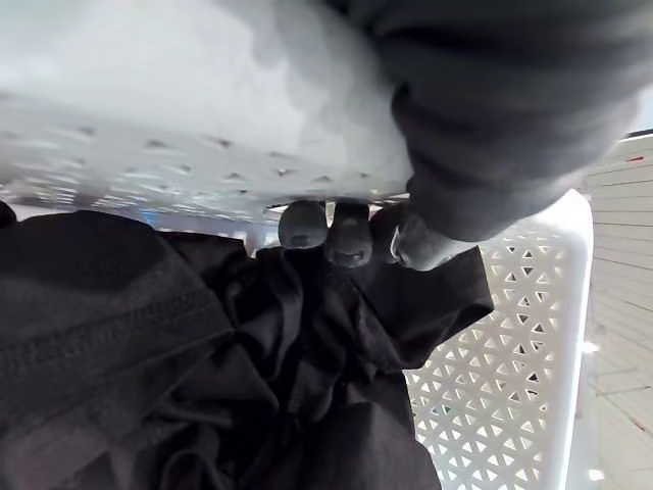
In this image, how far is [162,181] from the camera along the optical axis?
0.086 metres

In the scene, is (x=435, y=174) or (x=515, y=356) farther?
(x=515, y=356)

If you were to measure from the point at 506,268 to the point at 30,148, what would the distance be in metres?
0.214

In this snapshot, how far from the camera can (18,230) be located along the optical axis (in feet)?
0.274

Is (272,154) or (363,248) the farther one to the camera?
(363,248)

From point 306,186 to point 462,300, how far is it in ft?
0.304

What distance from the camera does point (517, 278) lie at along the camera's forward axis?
0.610 feet

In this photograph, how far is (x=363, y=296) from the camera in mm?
138

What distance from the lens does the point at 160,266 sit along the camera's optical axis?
0.099 m

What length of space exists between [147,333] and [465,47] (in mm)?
101

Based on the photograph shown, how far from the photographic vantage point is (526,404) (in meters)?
0.187

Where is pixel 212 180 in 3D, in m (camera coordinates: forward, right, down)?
(0.085, -0.033, -0.020)

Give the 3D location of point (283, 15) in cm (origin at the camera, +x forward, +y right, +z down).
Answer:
(4.2, -0.7, -3.3)

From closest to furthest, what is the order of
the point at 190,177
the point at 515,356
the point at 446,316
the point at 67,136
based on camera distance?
the point at 67,136, the point at 190,177, the point at 446,316, the point at 515,356

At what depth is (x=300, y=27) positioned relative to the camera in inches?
1.72

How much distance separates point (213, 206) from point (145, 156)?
0.190 feet

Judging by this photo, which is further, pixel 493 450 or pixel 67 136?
pixel 493 450

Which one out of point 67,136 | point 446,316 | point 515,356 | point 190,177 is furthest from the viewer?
point 515,356

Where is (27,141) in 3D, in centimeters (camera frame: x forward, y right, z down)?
(5.9, -5.9, -2.2)

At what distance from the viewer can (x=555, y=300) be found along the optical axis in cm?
17.6

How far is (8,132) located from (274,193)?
0.060 m

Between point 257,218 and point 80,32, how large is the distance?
0.383 ft

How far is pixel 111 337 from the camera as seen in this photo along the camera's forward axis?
0.275ft
